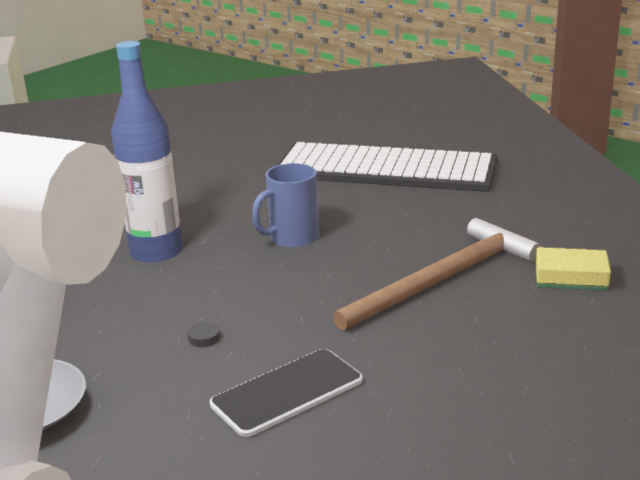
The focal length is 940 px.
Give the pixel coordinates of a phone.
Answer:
(284, 392)

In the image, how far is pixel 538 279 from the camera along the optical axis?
1.209m

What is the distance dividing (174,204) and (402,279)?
34.2 cm

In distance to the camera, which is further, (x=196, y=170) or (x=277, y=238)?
(x=196, y=170)

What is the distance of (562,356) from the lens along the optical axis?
1076mm

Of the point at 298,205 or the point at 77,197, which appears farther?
the point at 298,205

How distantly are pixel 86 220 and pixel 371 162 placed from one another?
3.068ft

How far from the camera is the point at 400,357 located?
1088 millimetres

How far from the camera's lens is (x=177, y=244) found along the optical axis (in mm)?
1332

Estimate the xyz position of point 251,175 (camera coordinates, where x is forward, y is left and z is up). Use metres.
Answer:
(1.581, 0.115, 0.108)

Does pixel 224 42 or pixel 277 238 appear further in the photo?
pixel 224 42

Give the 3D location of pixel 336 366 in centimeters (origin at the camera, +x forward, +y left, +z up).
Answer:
(106.3, -1.9, -14.3)

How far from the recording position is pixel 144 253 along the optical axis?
4.314 ft

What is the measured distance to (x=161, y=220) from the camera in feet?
4.253

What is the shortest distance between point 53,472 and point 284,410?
0.354 m

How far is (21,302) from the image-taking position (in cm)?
65.6

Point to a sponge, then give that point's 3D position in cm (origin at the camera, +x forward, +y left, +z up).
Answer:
(572,269), at (119.5, -32.1, -3.8)

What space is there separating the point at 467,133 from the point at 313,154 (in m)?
0.302

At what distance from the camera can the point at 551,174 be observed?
60.34 inches
